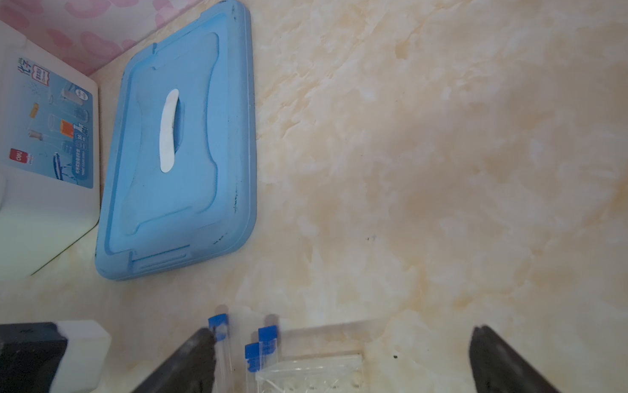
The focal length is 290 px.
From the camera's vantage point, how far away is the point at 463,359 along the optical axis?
19.4cm

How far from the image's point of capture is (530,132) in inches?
7.89

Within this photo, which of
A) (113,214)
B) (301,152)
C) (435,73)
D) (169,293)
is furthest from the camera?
(113,214)

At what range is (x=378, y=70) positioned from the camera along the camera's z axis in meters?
0.28

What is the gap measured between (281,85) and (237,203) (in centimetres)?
13.8

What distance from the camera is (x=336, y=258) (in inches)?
10.02

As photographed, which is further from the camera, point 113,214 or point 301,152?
point 113,214

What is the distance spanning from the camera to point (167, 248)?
340mm

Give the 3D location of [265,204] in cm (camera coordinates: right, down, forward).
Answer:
(-4.9, 0.7, 30.7)

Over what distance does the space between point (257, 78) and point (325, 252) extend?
0.22 meters

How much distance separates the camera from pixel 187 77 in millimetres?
401

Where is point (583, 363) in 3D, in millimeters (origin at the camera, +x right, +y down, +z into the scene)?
(163, 95, 163)

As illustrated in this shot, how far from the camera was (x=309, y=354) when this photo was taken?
0.813ft

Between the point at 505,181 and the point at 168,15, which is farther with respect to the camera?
the point at 168,15

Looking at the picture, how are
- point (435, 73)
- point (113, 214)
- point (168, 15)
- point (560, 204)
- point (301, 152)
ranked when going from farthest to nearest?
point (168, 15) > point (113, 214) > point (301, 152) > point (435, 73) > point (560, 204)

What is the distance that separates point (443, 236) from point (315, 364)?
5.61 inches

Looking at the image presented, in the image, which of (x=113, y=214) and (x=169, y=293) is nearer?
(x=169, y=293)

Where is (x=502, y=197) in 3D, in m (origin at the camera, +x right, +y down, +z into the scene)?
(0.141, 0.001, 0.201)

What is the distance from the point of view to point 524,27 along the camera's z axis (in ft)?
0.71

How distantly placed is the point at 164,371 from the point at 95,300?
408 millimetres

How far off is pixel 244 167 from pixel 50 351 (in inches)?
7.59

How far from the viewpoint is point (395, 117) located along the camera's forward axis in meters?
0.26

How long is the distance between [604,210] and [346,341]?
0.663 ft
